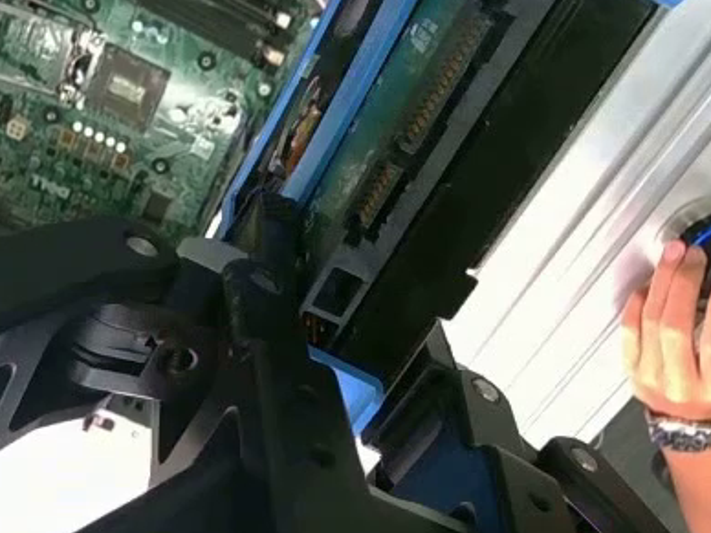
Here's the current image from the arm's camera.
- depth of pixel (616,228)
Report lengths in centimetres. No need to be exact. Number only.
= 54
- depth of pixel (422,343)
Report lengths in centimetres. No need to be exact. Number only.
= 13
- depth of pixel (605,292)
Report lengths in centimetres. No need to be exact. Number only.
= 56
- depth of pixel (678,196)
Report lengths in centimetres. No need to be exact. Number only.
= 53
